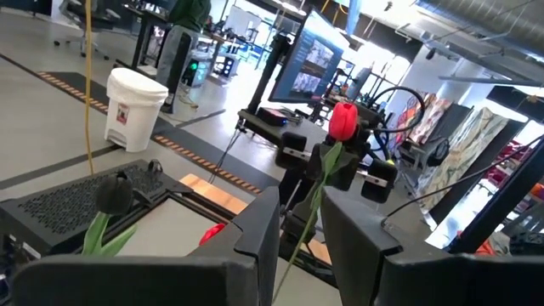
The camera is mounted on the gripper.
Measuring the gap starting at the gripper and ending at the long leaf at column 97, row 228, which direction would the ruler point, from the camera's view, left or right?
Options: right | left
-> left
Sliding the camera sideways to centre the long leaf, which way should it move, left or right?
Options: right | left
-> left
